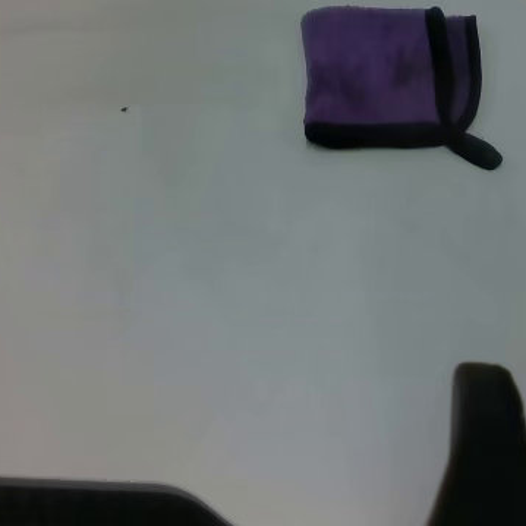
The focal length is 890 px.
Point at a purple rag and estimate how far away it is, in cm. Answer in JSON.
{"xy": [394, 72], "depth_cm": 59.8}
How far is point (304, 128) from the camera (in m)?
0.583
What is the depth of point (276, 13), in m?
0.641
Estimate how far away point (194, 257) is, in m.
0.534
